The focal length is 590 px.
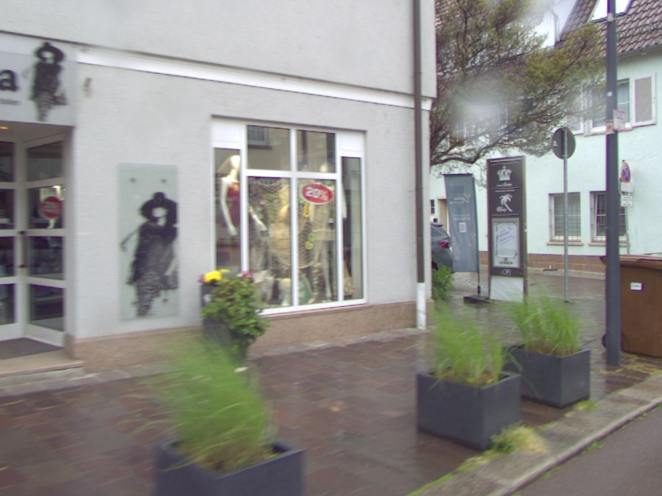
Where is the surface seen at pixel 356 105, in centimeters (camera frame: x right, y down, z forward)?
(31, -173, 756)

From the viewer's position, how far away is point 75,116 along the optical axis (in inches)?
207

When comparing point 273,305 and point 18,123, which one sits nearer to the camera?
point 18,123

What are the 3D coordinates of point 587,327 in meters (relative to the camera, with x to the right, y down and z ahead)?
(3.38, 1.01, 8.65)

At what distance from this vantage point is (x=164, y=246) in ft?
19.3

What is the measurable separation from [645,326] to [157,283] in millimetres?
5328

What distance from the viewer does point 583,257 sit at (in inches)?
758

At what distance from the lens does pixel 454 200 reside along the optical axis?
11.3 metres

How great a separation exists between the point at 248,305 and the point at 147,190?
1.74 m

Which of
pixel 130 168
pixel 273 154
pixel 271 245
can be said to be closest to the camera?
pixel 130 168

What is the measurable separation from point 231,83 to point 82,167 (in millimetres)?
1933

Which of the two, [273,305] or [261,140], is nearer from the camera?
[273,305]

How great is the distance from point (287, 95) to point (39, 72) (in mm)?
2843

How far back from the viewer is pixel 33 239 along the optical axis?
6.31 metres

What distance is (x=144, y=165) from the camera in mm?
5723

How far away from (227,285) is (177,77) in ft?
7.04

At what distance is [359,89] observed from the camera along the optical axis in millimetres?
7592

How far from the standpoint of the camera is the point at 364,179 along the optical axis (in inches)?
308

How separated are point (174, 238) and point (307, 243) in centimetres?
374

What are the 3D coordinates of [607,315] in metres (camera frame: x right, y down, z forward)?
(2.77, 0.65, 6.60)

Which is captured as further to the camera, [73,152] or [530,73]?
[530,73]

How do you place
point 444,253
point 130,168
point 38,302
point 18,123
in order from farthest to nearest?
point 444,253 → point 38,302 → point 130,168 → point 18,123

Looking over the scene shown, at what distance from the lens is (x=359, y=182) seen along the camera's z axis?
7947mm
